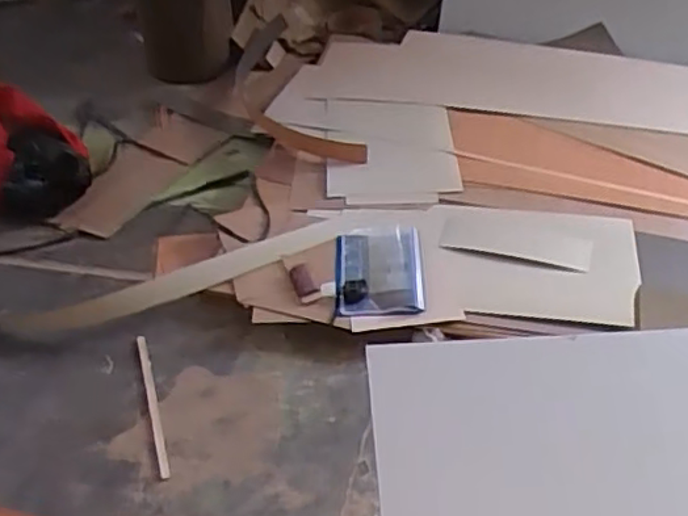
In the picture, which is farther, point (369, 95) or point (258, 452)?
point (369, 95)

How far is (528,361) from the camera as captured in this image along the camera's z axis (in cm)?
77.3

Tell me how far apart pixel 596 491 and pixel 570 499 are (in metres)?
0.03

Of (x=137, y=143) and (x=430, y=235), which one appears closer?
(x=430, y=235)

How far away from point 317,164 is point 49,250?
2.634ft

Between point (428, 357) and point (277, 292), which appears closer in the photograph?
point (428, 357)

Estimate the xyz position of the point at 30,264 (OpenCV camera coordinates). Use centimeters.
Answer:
(-84.7, 1.8, 205.3)

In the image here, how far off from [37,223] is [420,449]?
1.69 metres

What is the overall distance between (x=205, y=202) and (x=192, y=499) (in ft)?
3.15

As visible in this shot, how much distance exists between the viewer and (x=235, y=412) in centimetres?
172.3

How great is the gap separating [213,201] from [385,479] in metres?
1.49

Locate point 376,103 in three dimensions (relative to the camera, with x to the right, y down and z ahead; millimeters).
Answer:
(107, -514, 2476)

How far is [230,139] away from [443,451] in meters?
1.74

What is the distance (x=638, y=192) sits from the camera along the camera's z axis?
2.09 m

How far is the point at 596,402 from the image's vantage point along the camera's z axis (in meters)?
0.77

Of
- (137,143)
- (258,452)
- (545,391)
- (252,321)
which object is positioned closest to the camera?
(545,391)

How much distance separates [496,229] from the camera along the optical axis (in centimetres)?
204.1

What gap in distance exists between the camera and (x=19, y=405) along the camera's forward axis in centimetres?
173.7

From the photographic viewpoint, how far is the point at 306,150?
7.557 ft

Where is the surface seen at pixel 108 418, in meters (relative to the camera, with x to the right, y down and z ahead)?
(-0.533, 0.363, 1.701)

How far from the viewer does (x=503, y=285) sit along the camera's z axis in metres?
1.89

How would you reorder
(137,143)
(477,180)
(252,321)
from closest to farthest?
1. (252,321)
2. (477,180)
3. (137,143)

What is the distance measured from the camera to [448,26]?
2788 mm
